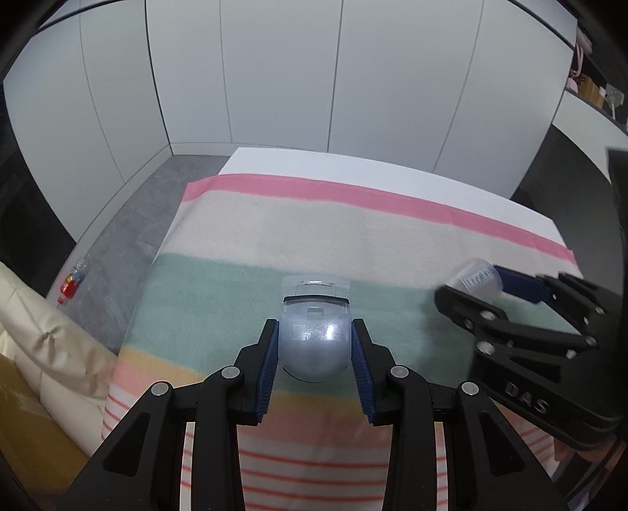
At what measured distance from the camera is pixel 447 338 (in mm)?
152

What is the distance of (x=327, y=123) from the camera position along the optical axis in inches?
33.81

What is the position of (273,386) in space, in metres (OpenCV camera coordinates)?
(-0.023, 0.072, 0.131)

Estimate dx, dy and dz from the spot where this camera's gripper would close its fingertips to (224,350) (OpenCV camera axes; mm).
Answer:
(-56, 19, 9)

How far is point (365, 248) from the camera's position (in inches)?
7.63

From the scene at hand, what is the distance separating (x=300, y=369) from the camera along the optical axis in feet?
0.368

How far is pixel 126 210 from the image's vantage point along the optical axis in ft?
2.830

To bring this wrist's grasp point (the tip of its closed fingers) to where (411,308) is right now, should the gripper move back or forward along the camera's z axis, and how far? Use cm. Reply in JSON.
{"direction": "forward", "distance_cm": 3.4}

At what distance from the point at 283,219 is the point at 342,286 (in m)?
0.100

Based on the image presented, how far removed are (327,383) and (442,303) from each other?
0.290ft

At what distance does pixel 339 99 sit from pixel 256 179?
2.528ft

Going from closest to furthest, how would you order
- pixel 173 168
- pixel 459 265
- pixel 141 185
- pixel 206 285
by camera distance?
1. pixel 206 285
2. pixel 459 265
3. pixel 141 185
4. pixel 173 168

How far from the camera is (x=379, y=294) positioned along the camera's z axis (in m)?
0.170

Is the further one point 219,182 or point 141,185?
point 141,185

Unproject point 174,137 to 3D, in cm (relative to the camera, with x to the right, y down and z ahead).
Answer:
(-75.9, -70.4, 103.1)

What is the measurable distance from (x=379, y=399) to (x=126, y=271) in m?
0.937

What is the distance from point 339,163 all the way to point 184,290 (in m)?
0.216

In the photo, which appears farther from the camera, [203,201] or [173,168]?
[173,168]

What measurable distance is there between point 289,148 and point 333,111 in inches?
10.92

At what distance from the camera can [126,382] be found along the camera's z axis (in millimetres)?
116

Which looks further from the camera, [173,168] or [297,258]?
[173,168]

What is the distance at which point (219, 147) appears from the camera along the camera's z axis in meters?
1.051

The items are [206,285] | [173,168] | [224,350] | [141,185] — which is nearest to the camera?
[224,350]

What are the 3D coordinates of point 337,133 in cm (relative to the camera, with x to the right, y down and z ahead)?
(10.6, -54.8, 88.8)

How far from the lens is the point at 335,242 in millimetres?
195

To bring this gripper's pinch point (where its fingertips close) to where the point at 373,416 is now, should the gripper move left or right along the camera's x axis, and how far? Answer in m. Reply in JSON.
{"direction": "right", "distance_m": 0.020}

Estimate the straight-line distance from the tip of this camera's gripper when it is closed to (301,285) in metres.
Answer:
0.025
